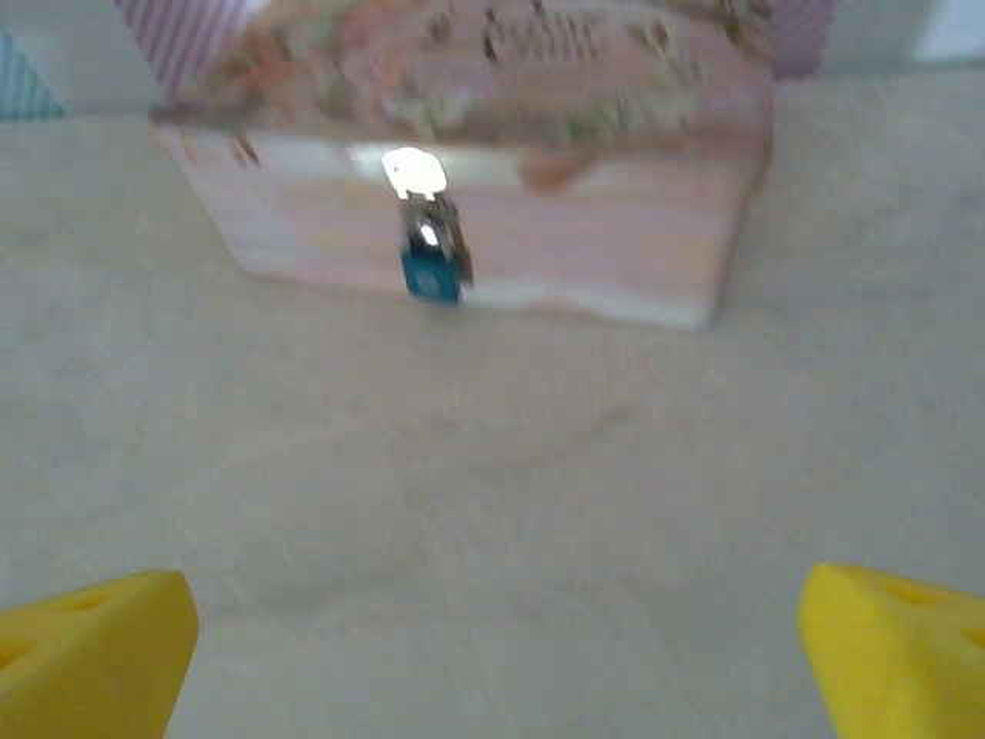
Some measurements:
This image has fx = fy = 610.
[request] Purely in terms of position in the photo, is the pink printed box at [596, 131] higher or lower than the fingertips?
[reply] In the photo, the pink printed box at [596, 131] appears higher than the fingertips.
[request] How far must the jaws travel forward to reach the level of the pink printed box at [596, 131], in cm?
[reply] 16.1 cm more.
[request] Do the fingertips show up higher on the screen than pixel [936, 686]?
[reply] Yes.
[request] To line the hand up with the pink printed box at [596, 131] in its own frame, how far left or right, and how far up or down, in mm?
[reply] The gripper should go 37 mm right and 55 mm up.
